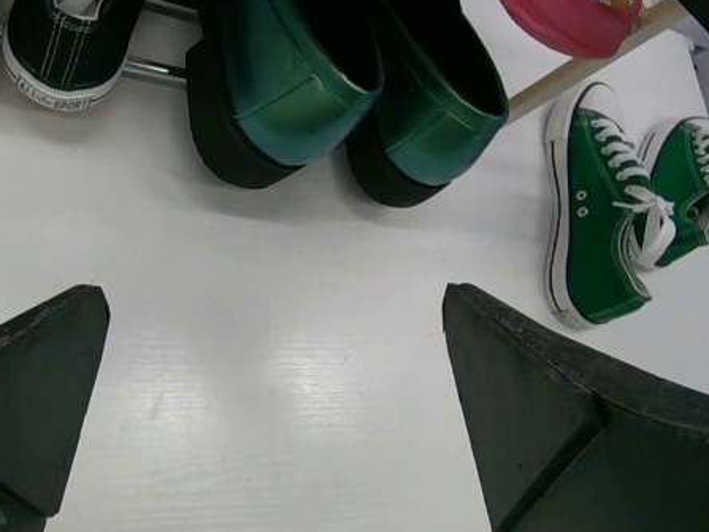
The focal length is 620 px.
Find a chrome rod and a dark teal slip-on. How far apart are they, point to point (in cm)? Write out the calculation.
Chrome rod: pixel (143, 69), depth ≈ 40.4 cm
Dark teal slip-on: pixel (284, 67), depth ≈ 32.7 cm
Difference in the image plane ≈ 9.6 cm
Depth difference = 40.4 - 32.7 = 7.7 cm
Straight-line distance = √(difference in the image plane² + depth difference²) = √(9.6² + 7.7²) = 12.3 cm
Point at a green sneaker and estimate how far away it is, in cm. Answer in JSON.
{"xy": [690, 159], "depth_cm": 63.7}
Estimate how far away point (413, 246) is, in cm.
48.5
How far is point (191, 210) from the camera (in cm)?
40.5
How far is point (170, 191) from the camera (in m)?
0.40
